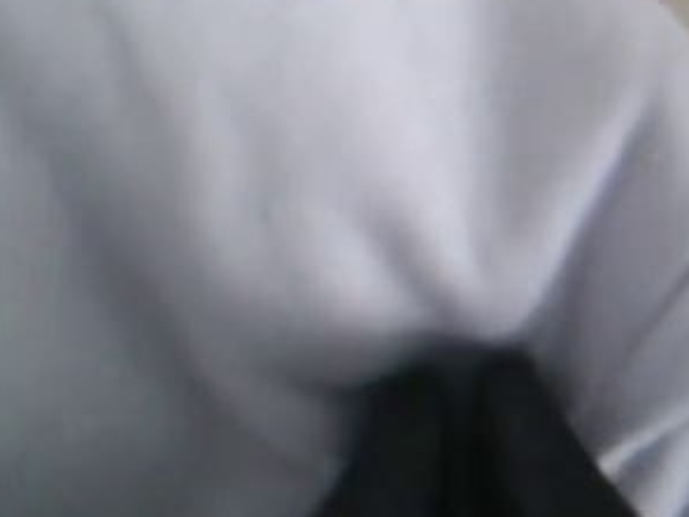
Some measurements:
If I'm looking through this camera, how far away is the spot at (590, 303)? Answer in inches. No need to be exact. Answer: 5
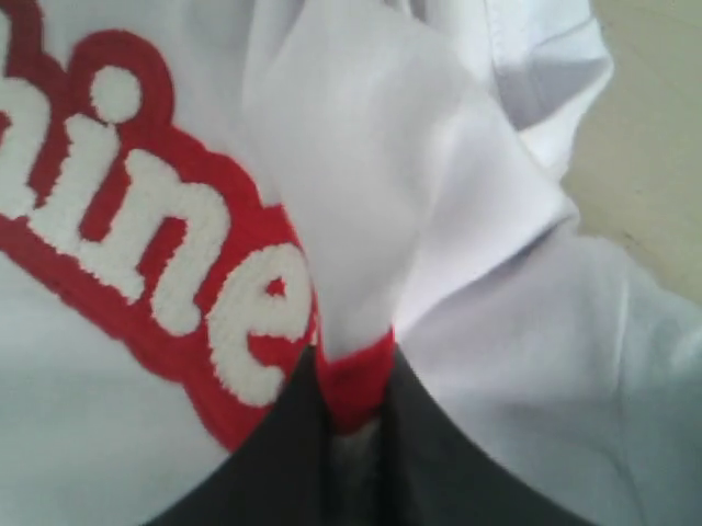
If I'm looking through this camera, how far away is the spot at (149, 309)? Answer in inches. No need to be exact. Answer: 6
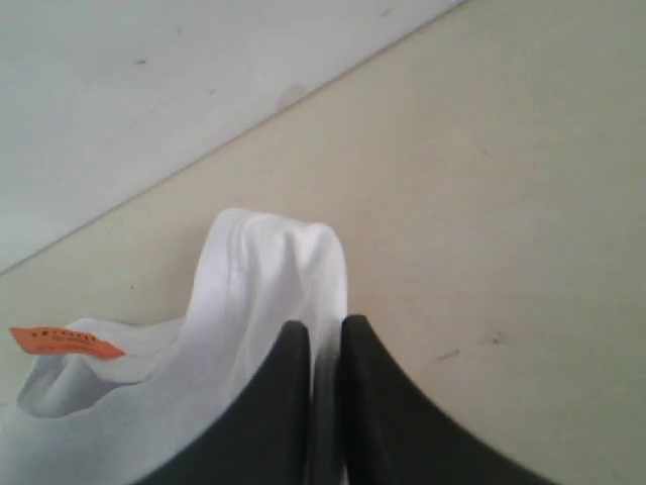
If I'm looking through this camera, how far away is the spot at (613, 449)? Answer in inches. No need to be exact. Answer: 5
